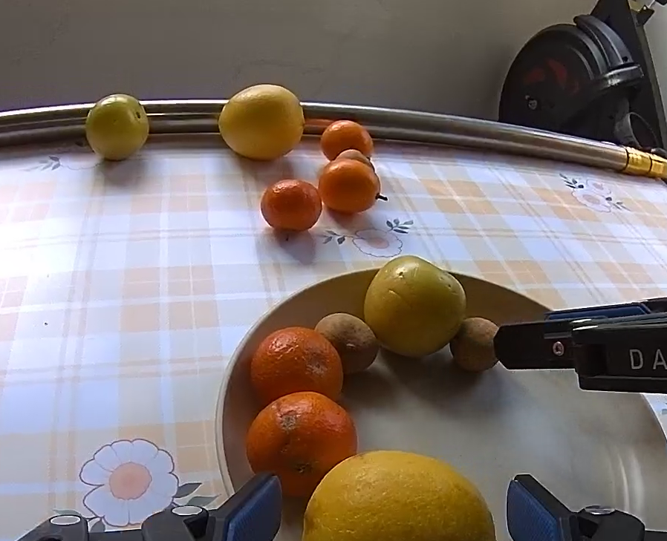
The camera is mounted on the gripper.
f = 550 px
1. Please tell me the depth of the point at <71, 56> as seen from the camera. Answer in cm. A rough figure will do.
122
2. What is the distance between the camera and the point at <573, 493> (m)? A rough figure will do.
0.21
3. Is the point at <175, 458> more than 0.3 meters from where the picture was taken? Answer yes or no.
No
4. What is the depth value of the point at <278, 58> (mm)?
1377
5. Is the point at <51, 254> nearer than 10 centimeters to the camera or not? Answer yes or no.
No
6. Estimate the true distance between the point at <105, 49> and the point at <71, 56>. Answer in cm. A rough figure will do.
9
